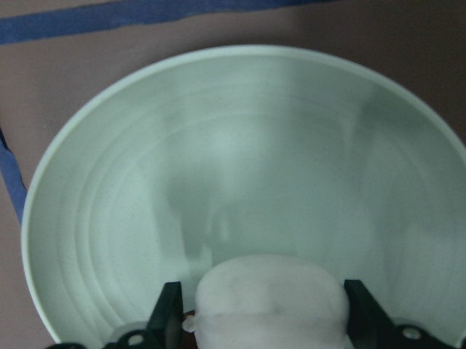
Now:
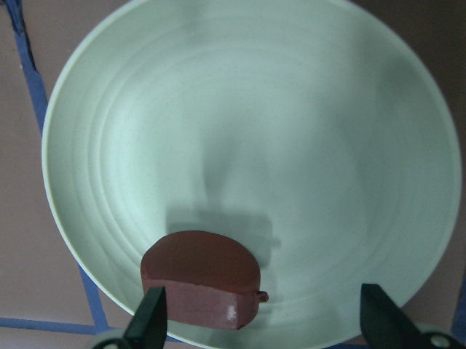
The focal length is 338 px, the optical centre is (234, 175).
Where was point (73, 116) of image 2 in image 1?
[56, 203]
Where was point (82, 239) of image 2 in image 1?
[74, 333]
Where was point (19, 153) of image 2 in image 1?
out of view
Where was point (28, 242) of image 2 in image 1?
[7, 333]
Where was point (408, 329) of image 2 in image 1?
on the gripper
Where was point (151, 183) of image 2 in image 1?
[148, 261]
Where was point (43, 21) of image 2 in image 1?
[14, 96]
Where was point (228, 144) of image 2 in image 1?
[234, 213]
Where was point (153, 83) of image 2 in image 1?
[147, 157]
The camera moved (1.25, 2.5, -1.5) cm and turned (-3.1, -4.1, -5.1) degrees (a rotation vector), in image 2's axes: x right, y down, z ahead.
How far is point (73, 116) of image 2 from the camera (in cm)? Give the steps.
Match in image 1: (56, 203)
Lens distortion: small
Corrected for the turn = (56, 203) rotated by (3.1, 4.1, 5.1) degrees = (85, 170)
Disparity in y = 170 - 116 = 54 px
Pixels from centre = 170 - 175 = -5 px
Depth = (focal length * move down - pixels from centre * move ahead) / disparity = (338 * 2.5 - (-5) * (-1.5)) / 54 = (845 - 7.5) / 54 = 837.5 / 54 = 15.5 cm
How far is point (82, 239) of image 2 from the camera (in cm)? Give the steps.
Match in image 1: (74, 333)
Lens distortion: small
Corrected for the turn = (74, 333) rotated by (3.1, 4.1, 5.1) degrees = (94, 294)
Disparity in y = 294 - 239 = 55 px
Pixels from centre = 294 - 175 = 119 px
Depth = (focal length * move down - pixels from centre * move ahead) / disparity = (338 * 2.5 - 119 * (-1.5)) / 55 = (845 - (-178.5)) / 55 = 1023.5 / 55 = 18.6 cm
